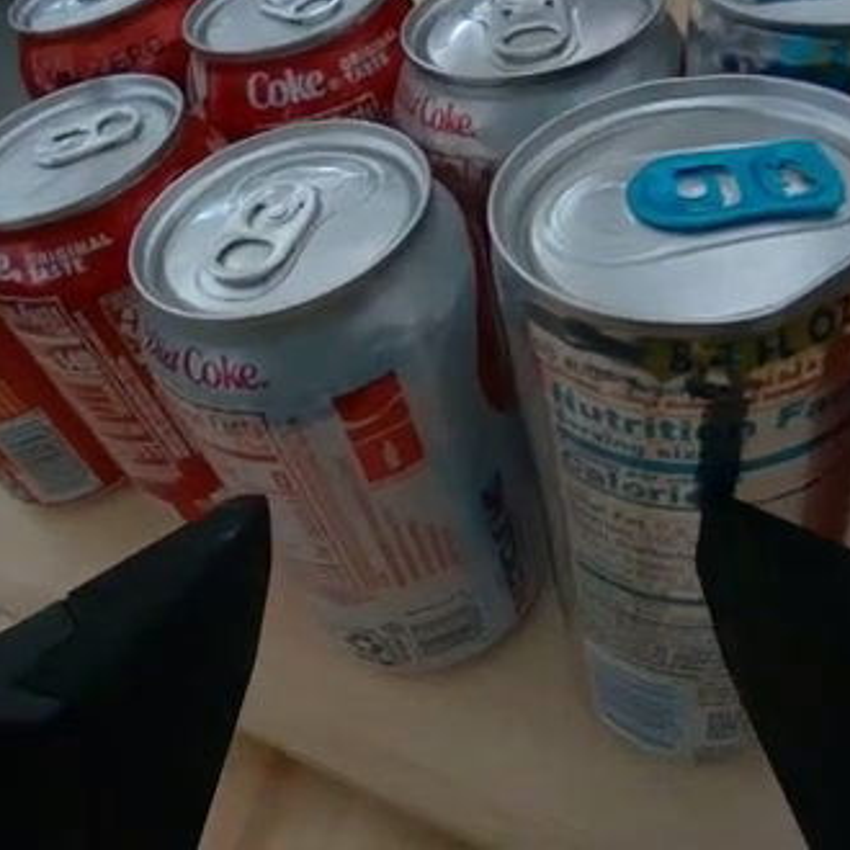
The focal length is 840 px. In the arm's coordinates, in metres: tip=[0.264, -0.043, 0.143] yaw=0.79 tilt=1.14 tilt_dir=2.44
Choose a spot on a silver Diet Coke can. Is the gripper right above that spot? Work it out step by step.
Silver Diet Coke can: at (320, 374)
Where the gripper would land: (551, 833)
Gap right in the image: about -0.025 m
Gap up in the image: about 0.034 m
Image right, in the arm's axes = (cos(yaw), sin(yaw)) = (cos(0.79), sin(0.79)) = (0.704, 0.710)
Image up, in the arm's axes = (-sin(yaw), cos(yaw)) = (-0.710, 0.704)
Move = gap right * image right + gap up * image up = -0.025 * (0.704, 0.710) + 0.034 * (-0.710, 0.704) = (-0.042, 0.006) m
Target = tip + move = (0.264, -0.043) + (-0.042, 0.006) = (0.222, -0.037) m
Distance to move = sqrt((-0.042)^2 + 0.006^2) = 0.042 m
Lined up (within 0.02 m)? 0.042 >= 0.02, so no
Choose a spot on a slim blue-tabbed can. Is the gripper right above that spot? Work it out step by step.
Slim blue-tabbed can: at (717, 364)
Where the gripper would land: (551, 833)
Gap right in the image: about 0.029 m
Gap up in the image: about 0.008 m
Image right, in the arm's axes = (cos(yaw), sin(yaw)) = (cos(0.79), sin(0.79)) = (0.704, 0.710)
Image up, in the arm's axes = (-sin(yaw), cos(yaw)) = (-0.710, 0.704)
Move = gap right * image right + gap up * image up = 0.029 * (0.704, 0.710) + 0.008 * (-0.710, 0.704) = (0.015, 0.026) m
Target = tip + move = (0.264, -0.043) + (0.015, 0.026) = (0.279, -0.017) m
Distance to move = sqrt(0.015^2 + 0.026^2) = 0.030 m
Lined up (within 0.02 m)? 0.030 >= 0.02, so no
